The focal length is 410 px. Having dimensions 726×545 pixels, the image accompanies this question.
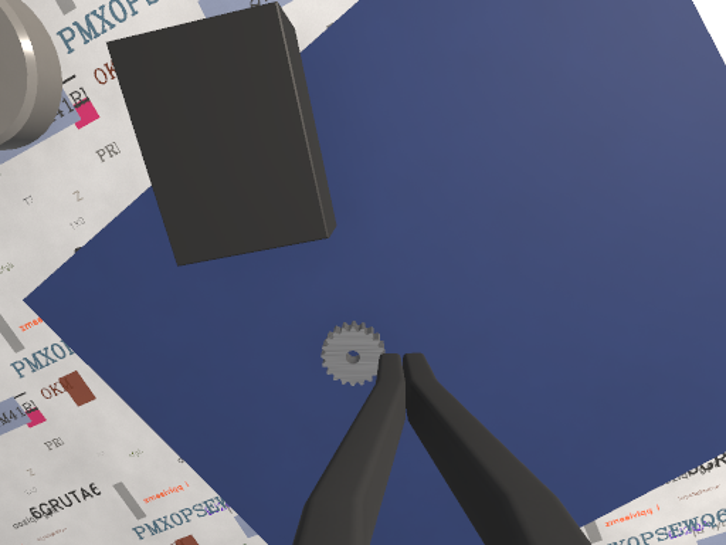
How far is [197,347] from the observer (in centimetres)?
27.8

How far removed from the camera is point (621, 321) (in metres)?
0.26

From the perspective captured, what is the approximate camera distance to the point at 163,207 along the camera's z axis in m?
0.21

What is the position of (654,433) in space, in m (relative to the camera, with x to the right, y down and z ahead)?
(0.199, 0.110, 0.283)

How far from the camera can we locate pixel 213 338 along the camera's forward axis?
27.6 cm

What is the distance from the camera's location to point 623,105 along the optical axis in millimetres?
230

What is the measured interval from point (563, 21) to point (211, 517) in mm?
401

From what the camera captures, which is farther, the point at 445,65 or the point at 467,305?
the point at 467,305

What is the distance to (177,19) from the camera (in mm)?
227

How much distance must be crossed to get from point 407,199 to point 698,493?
296mm

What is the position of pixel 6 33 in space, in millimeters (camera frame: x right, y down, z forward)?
(-183, -123, 213)

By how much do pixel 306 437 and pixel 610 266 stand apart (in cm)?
23.0

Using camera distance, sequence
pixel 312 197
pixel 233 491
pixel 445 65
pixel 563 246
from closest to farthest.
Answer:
pixel 312 197 → pixel 445 65 → pixel 563 246 → pixel 233 491

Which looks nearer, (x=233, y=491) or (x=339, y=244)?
(x=339, y=244)

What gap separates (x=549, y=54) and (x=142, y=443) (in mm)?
365

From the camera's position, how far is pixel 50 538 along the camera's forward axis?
12.94 inches

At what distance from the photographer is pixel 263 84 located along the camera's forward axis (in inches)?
7.64
